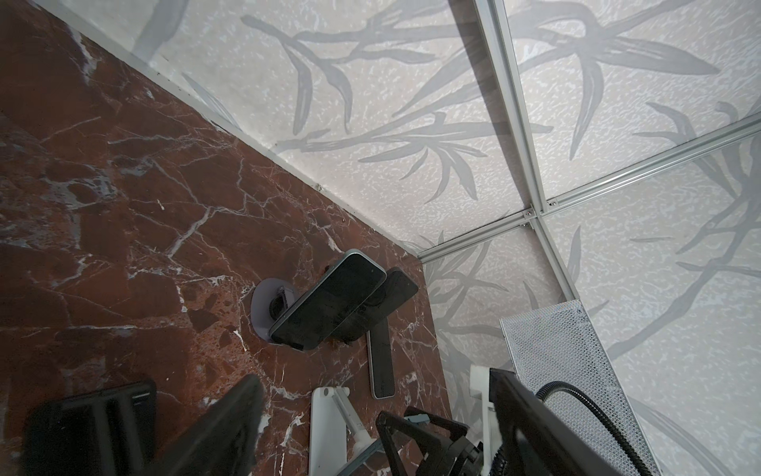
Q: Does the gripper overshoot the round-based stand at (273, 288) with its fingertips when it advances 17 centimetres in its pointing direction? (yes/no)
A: no
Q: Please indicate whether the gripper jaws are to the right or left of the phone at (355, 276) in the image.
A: right
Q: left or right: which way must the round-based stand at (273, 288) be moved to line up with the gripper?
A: right
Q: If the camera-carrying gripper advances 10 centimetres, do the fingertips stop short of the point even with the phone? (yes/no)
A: yes
